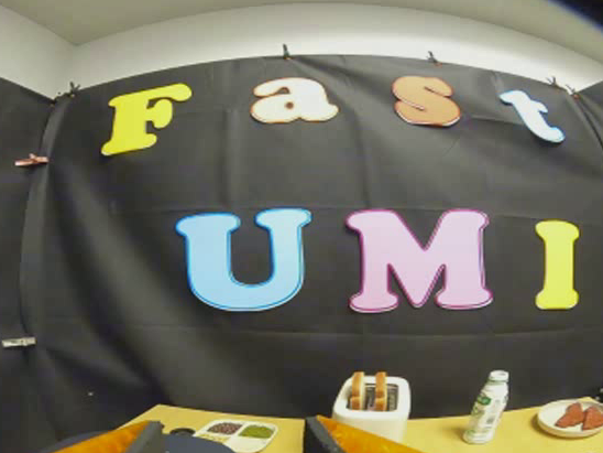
Depth reading at point (348, 340) in centimeters? -> 80.6 cm
Give the 3D distance separating point (308, 96) and point (231, 431). In centimeters, please. -> 96.3 cm
What's the camera depth reading for point (231, 431) in centimeters? -> 59.4 cm
From the camera, how far is point (255, 211) in centimeters? -> 87.5 cm
Find the distance between point (6, 417) and the camera. In centimeters, please. -> 61.3 cm
If I'm looking through this camera, how far away is point (466, 374) in centimeters? -> 75.8 cm
Looking at this photo, what's the depth of point (275, 41) in centimeters? -> 106.9 cm
